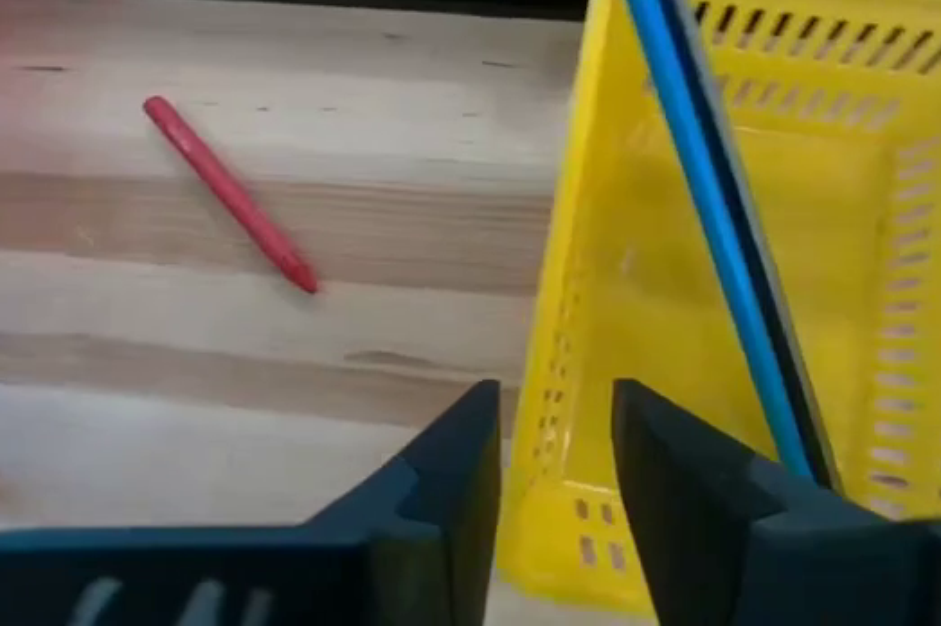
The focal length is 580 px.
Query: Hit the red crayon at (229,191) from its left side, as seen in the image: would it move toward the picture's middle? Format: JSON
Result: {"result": "yes"}
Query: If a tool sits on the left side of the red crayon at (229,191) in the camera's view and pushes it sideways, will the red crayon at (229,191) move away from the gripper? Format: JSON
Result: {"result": "no"}
